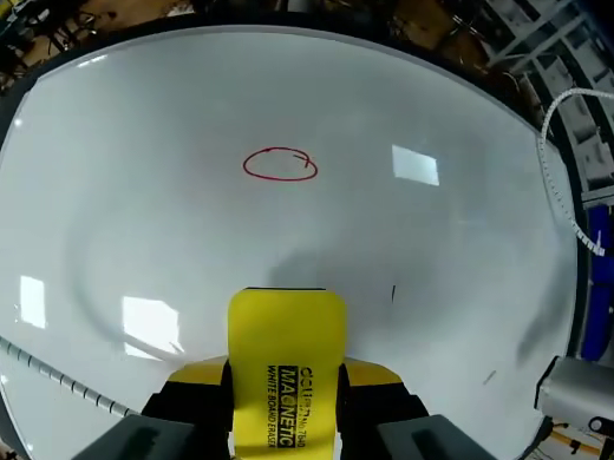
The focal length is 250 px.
**Question:** quick check: the surface at (152, 446) or the surface at (386, 184) closer to cam?
**Answer:** surface at (152, 446)

**Question:** quick check: the surface at (387, 447) or the surface at (230, 176) closer to cam?
**Answer:** surface at (387, 447)

**Question:** quick check: the surface at (411, 215) or the surface at (475, 115) closer to cam?
**Answer:** surface at (411, 215)

**Question:** Find the depth of the surface at (404, 189). Answer in centimetres. Digits only.
**Answer:** 17.6

**Question:** Tell me how far it is between the surface at (230, 176) and the surface at (152, 446). Answer in centimetres. Digits only.
**Answer:** 15.1

